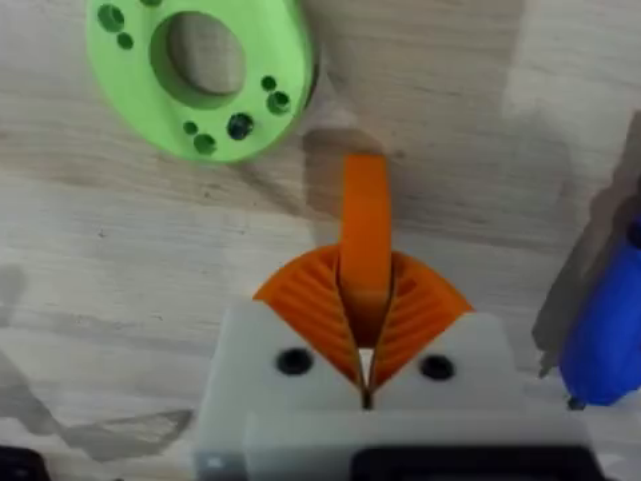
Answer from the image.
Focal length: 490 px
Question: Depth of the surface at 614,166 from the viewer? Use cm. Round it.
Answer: About 22 centimetres

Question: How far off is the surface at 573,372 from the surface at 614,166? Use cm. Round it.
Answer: About 11 centimetres

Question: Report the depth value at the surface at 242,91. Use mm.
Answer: About 201 millimetres

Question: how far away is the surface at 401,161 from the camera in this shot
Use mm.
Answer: About 232 millimetres

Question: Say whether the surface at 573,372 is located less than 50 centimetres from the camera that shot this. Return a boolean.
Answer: True

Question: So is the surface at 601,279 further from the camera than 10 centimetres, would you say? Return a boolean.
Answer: True

